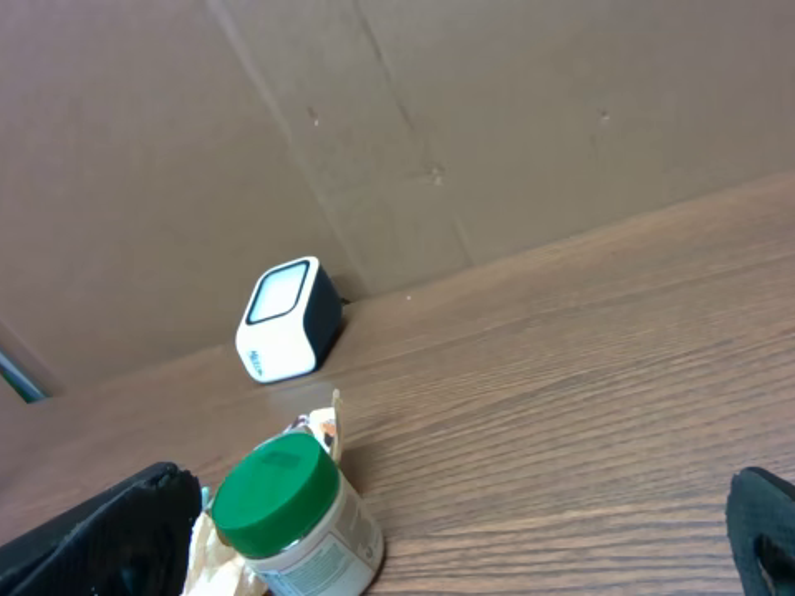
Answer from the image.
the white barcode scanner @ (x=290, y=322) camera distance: 560 mm.
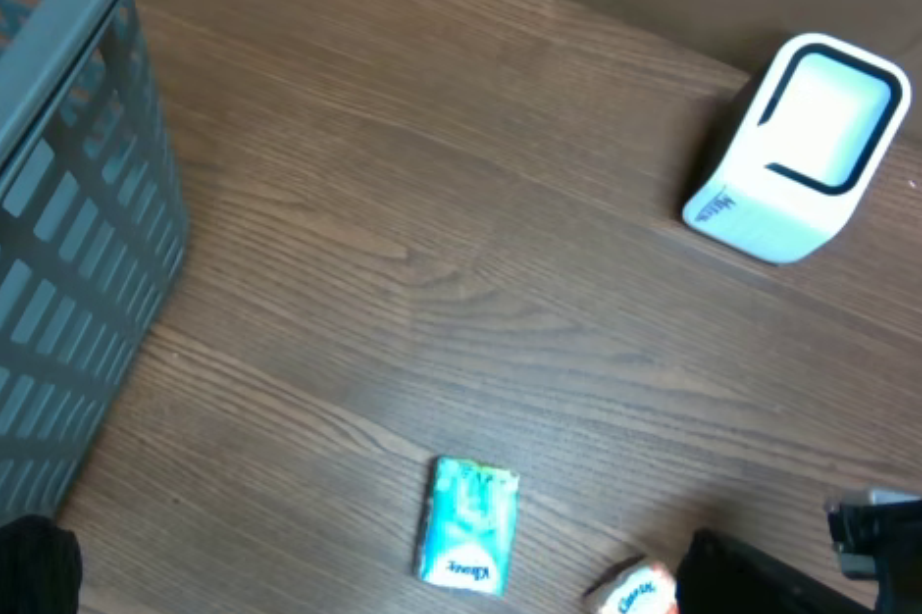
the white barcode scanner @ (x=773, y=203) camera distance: 411 mm.
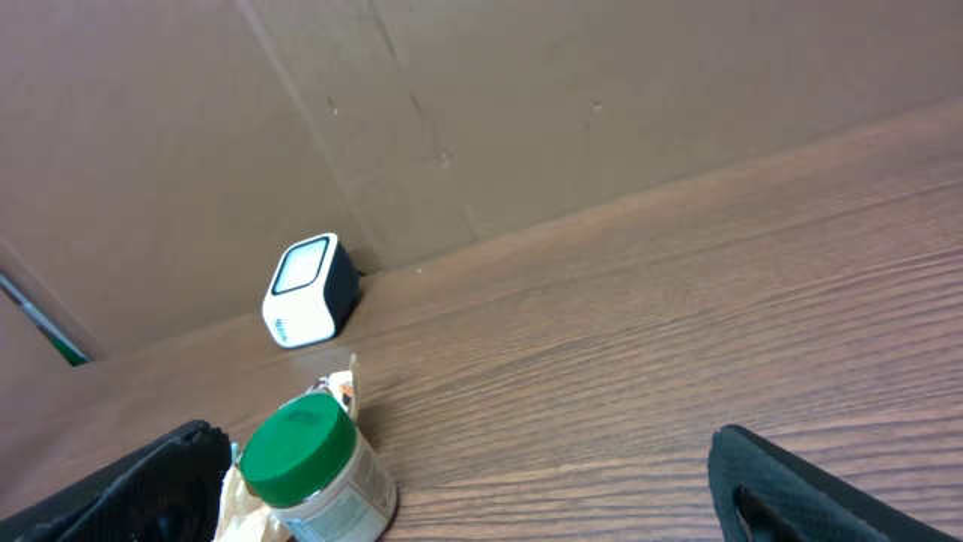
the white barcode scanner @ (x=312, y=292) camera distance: 560 mm.
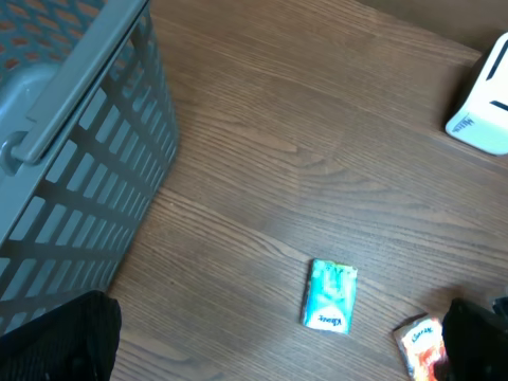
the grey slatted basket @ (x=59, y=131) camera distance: 162 mm.
